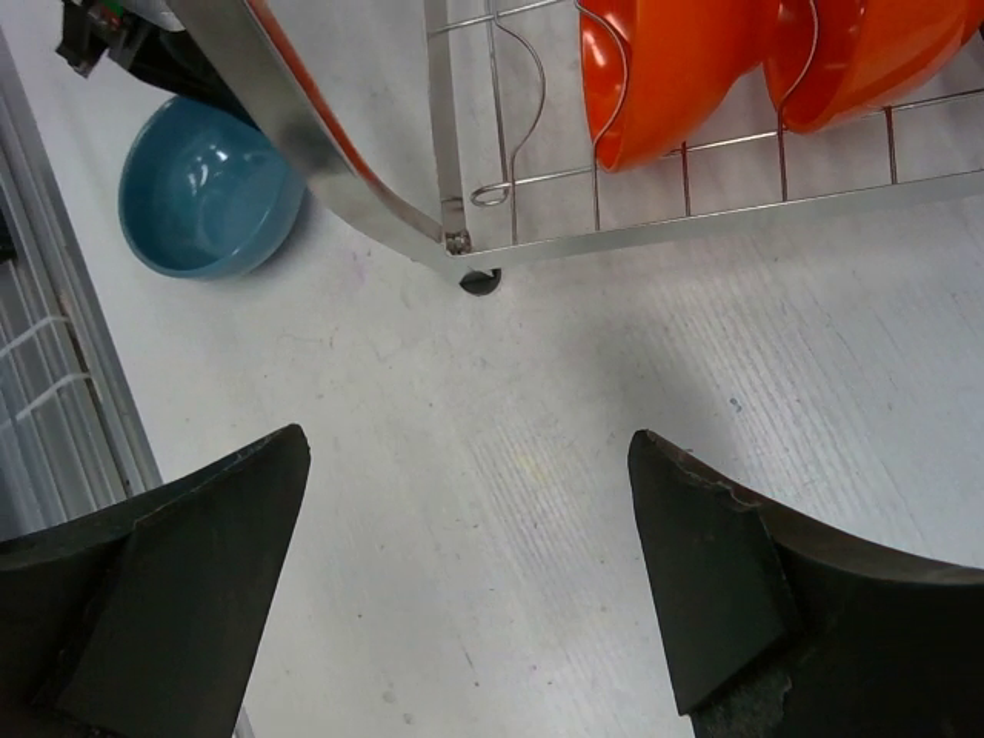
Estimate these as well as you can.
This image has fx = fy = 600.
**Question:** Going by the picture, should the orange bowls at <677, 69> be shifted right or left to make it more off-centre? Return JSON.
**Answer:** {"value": "right"}

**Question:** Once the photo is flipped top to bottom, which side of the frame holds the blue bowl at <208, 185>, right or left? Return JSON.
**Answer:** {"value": "left"}

